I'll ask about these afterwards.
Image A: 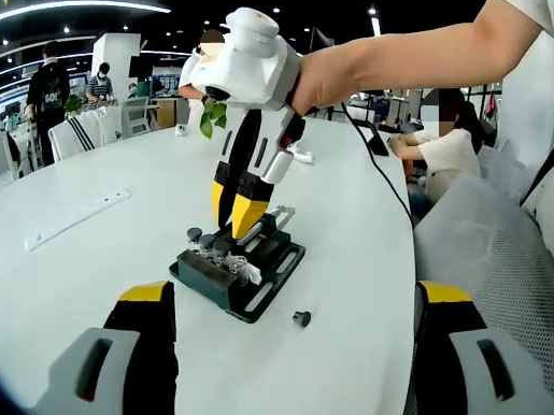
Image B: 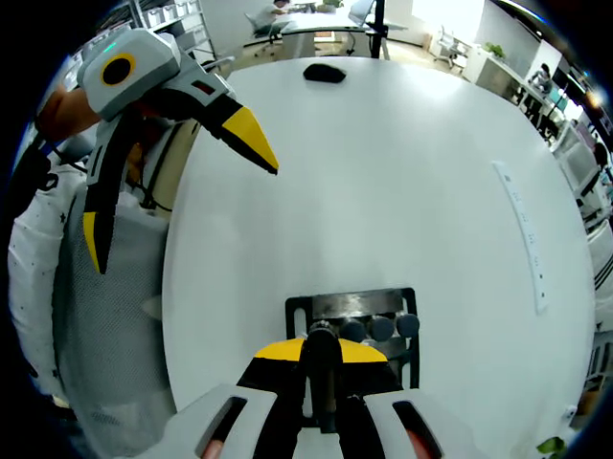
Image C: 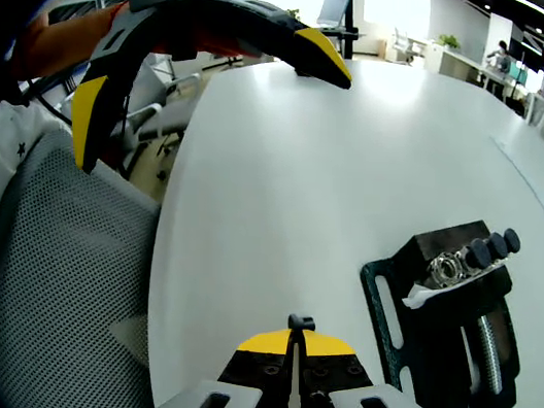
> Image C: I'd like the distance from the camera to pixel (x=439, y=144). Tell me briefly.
The range from the camera to pixel (x=439, y=144) is 24.4 centimeters.
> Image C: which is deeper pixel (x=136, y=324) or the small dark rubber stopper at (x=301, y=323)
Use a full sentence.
Comparing the small dark rubber stopper at (x=301, y=323) and pixel (x=136, y=324), the more distant object is pixel (x=136, y=324).
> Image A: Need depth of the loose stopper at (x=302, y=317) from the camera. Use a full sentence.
Relative to the camera, the loose stopper at (x=302, y=317) sits at a depth of 19.4 centimeters.
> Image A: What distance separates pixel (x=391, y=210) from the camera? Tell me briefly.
Pixel (x=391, y=210) sits 40.9 centimeters from the camera.
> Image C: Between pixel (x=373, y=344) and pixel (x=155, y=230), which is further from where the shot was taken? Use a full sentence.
Ranking pixel (x=155, y=230) and pixel (x=373, y=344) by depth, the farther comes out as pixel (x=155, y=230).
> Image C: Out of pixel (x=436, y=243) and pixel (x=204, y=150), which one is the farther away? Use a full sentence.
Checking pixel (x=436, y=243) against pixel (x=204, y=150), the farther from the camera turns out to be pixel (x=204, y=150).
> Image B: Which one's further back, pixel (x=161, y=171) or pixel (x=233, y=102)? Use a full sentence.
Of pixel (x=161, y=171) and pixel (x=233, y=102), the one farther from the camera is pixel (x=161, y=171).
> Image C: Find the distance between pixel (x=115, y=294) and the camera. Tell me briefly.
Pixel (x=115, y=294) sits 14.7 centimeters from the camera.
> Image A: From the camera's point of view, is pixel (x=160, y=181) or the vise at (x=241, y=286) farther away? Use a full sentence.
Between pixel (x=160, y=181) and the vise at (x=241, y=286), the one that lies farther from the camera is pixel (x=160, y=181).
